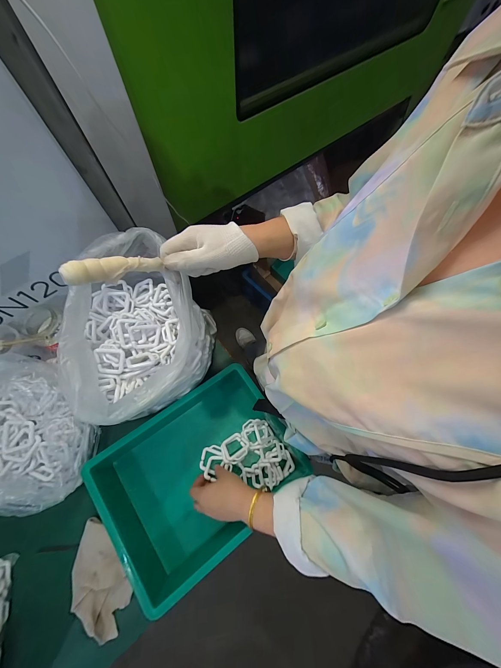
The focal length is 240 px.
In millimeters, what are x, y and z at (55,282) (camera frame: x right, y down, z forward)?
(-393, -103, 500)

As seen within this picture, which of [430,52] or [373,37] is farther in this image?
[430,52]

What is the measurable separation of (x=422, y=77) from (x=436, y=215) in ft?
4.32

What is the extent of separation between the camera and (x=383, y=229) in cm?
19.3

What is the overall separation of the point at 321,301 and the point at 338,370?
6.9cm

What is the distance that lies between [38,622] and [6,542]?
150 millimetres

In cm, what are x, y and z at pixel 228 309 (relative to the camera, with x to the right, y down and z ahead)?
(-13.1, -14.7, 151.0)

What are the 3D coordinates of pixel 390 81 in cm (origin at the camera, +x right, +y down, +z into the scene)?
(48.6, -87.0, 83.1)

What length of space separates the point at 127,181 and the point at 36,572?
740 mm

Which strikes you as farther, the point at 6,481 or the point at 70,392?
the point at 6,481

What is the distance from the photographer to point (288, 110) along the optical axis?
639 mm

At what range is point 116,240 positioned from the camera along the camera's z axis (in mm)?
384

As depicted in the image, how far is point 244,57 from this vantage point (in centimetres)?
68.3

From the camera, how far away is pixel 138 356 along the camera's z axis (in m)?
0.45

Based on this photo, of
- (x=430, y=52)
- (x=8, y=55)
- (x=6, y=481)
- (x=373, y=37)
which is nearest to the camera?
(x=8, y=55)

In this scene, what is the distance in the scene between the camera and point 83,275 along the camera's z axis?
0.25 m

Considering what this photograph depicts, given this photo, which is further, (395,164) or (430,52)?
(430,52)

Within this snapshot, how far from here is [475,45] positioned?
0.15 meters

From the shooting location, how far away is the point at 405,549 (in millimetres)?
203

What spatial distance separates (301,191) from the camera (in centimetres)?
146.8

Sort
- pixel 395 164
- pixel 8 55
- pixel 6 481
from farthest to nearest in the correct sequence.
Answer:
pixel 6 481
pixel 8 55
pixel 395 164

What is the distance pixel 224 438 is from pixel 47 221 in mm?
523

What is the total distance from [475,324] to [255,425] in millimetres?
460
